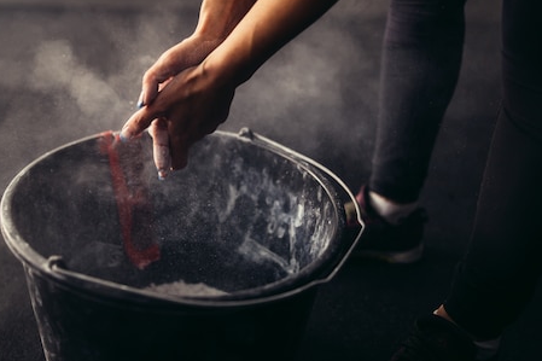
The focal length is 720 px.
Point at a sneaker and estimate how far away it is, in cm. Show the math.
Location: (389, 234)
Edge pixels: (361, 217), (423, 250)
Span in pixels = √((423 - 361)² + (250 - 217)²) = 70 px
Physical span ≈ 12.3 cm
Distance = focal length · physical span / span in pixels = 720 · 12.3 / 70 = 126.5 cm
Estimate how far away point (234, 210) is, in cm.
110.1
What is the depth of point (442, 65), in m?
1.154
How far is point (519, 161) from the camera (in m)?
0.871
